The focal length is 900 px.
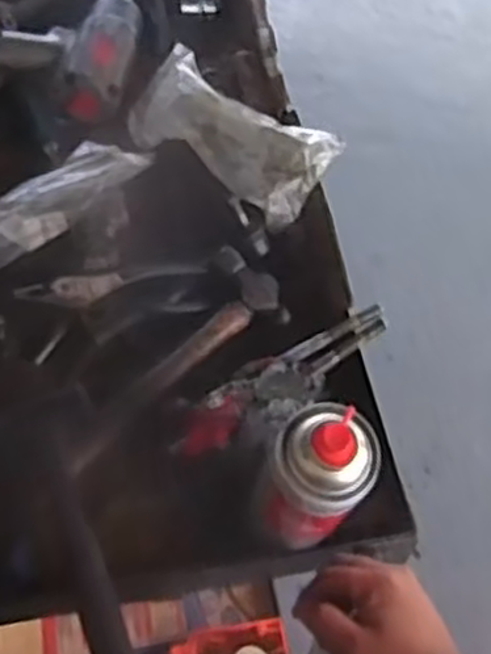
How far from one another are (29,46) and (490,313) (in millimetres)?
1138

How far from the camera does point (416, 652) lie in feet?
2.046

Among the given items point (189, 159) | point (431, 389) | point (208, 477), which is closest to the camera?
point (208, 477)

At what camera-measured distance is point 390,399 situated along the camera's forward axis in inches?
67.27

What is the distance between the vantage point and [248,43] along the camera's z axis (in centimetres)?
107.4

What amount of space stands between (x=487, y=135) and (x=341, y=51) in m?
0.417

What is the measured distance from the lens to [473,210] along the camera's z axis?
1.891 m

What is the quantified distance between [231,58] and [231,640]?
852 mm

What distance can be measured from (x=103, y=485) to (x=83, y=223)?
0.858 feet

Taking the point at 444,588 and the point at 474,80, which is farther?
the point at 474,80

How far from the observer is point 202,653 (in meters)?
1.378

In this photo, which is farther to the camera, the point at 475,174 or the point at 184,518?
the point at 475,174

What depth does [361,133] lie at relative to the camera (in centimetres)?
193.5

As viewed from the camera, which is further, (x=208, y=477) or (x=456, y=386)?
(x=456, y=386)

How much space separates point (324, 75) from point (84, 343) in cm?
143.2

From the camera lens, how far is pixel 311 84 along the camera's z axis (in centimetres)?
204.6

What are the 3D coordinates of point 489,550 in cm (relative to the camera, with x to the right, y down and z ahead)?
(40.3, 36.8, 155.2)

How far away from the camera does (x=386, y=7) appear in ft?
7.486

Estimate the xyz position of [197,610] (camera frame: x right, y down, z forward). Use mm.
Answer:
(-75, 434, 1444)

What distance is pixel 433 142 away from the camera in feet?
6.426

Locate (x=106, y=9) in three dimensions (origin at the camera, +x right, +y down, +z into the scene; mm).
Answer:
(-156, -355, 983)

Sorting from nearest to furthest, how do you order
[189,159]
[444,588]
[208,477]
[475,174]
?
[208,477] → [189,159] → [444,588] → [475,174]

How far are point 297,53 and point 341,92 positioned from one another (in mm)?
183
